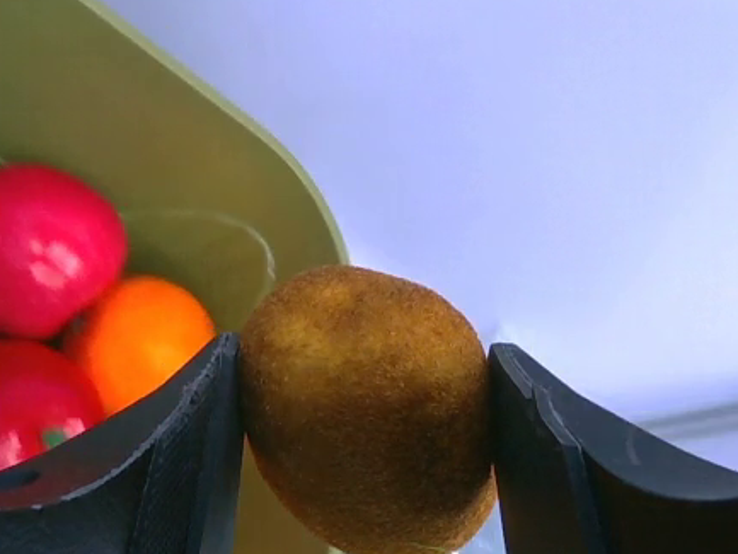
- What depth does the camera see point [607, 372] at?
a: 17.1 cm
b: 165.1 cm
c: 36.5 cm
d: 77.6 cm
- d: 77.6 cm
- Please tell me the depth of point [578, 294] as seen from the camera.
a: 32.8 cm
b: 64.4 cm
- b: 64.4 cm
- How far does the camera sit from point [517, 232]?
a: 56.8 cm
b: 100.1 cm
c: 176.4 cm
- a: 56.8 cm
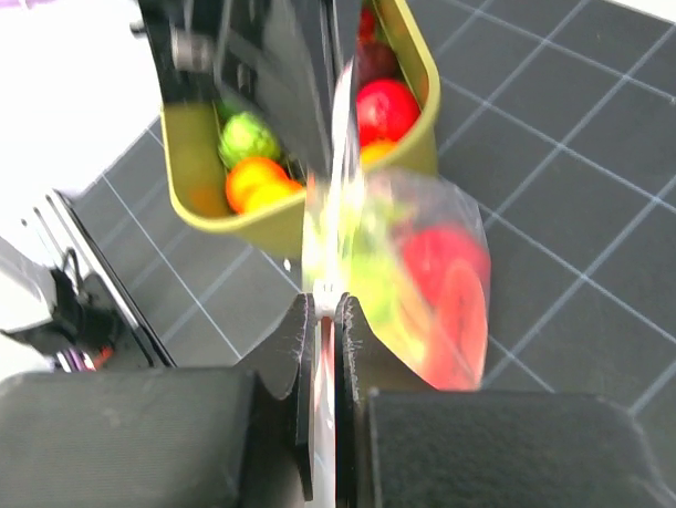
- What depth does the camera see point [151, 330] at?
a: 29.3 cm
b: 59.2 cm
c: 41.6 cm
- b: 59.2 cm
- Please tell me the depth of point [640, 412] as seen from the camera.
a: 6.8 cm
b: 3.3 cm
- b: 3.3 cm
- How far does the camera sit from point [278, 37]?
a: 12.3 cm
b: 17.4 cm
c: 6.2 cm
d: 8.7 cm
- b: 17.4 cm
